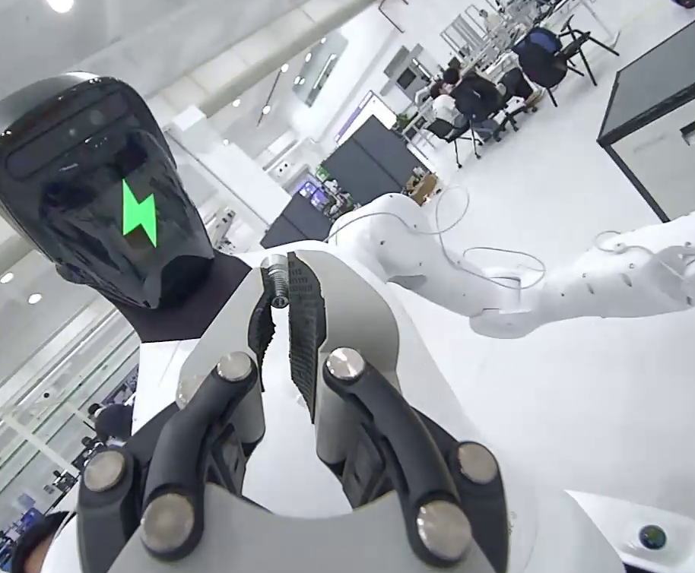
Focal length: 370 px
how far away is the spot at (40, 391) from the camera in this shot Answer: about 15.5 ft
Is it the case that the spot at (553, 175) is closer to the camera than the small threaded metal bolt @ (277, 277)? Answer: nope
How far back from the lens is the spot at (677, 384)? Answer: about 3.8 ft
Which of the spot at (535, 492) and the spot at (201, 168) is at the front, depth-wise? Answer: the spot at (535, 492)
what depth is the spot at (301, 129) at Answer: about 20.0 ft
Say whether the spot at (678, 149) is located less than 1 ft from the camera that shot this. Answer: nope
